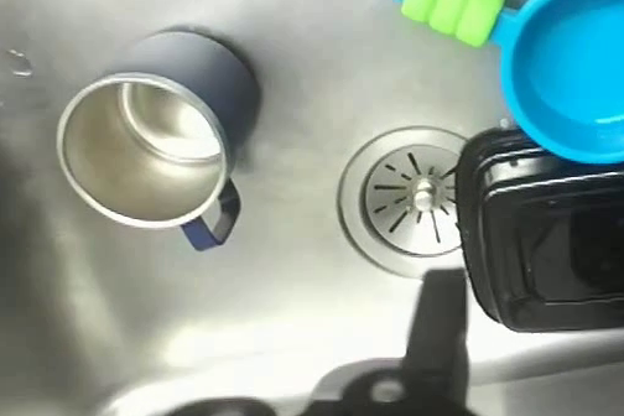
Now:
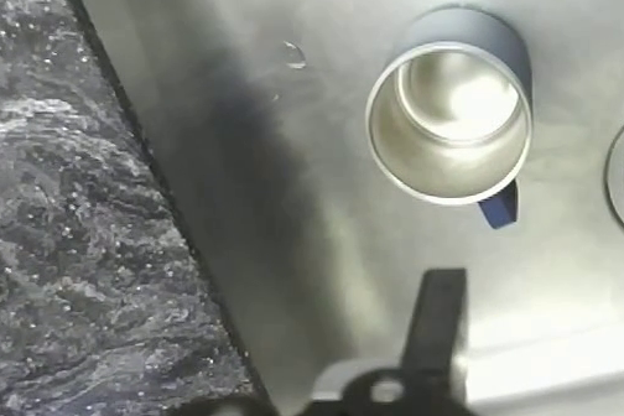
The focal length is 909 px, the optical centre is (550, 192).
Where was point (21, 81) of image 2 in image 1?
out of view
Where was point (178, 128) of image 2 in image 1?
out of view
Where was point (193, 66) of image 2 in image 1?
out of view
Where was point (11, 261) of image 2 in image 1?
out of view
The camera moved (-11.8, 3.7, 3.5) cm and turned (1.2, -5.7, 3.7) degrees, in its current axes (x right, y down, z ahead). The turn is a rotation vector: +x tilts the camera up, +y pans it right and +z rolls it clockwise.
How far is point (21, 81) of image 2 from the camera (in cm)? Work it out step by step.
Same point in image 1: out of view, so can't triangulate
Depth ~ 42.4 cm
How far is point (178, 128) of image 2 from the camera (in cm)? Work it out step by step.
Same point in image 1: out of view, so can't triangulate
Depth ~ 49.0 cm
